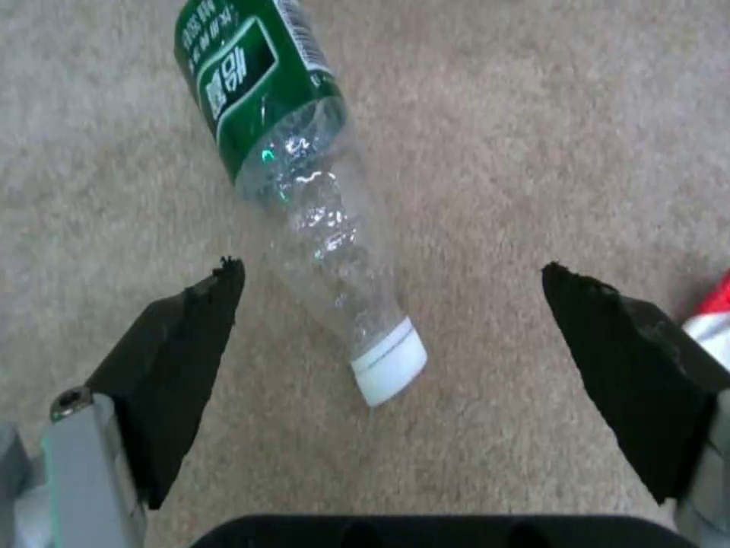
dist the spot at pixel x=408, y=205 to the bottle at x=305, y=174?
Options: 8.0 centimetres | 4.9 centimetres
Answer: 8.0 centimetres
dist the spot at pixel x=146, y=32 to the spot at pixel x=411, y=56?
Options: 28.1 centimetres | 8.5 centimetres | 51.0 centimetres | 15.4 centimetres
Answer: 15.4 centimetres
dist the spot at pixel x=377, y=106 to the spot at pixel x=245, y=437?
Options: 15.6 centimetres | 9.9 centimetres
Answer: 15.6 centimetres
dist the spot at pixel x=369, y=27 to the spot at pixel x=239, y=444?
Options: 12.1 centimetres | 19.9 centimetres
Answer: 19.9 centimetres
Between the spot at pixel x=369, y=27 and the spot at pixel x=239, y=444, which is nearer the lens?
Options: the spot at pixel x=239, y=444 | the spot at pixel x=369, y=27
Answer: the spot at pixel x=239, y=444
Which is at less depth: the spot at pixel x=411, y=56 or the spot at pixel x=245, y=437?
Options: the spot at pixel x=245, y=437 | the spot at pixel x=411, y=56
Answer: the spot at pixel x=245, y=437
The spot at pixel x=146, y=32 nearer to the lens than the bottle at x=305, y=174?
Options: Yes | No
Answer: No
